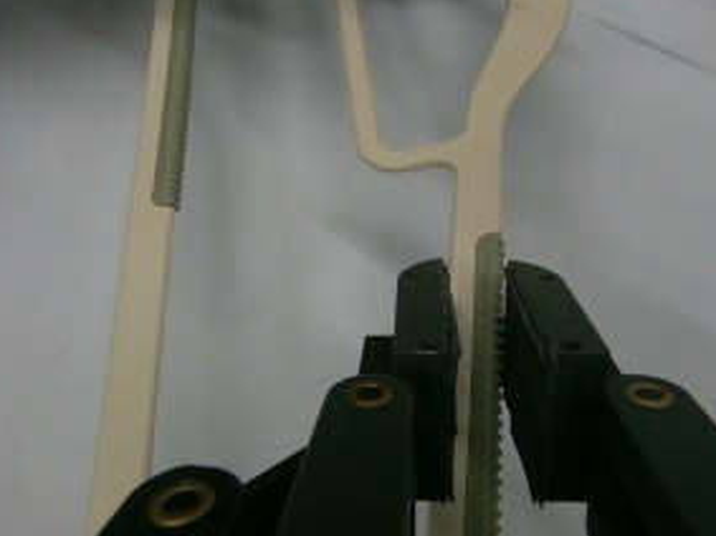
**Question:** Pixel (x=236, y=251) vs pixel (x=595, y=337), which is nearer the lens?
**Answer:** pixel (x=595, y=337)

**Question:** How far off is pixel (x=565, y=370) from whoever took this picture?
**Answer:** ~2.7in

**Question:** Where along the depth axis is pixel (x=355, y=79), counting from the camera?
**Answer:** ~7.4in

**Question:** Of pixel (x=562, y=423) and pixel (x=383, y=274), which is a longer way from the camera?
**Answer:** pixel (x=383, y=274)

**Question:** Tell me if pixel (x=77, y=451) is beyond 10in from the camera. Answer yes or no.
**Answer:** no

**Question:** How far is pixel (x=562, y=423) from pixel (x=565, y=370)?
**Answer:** ~0.3in

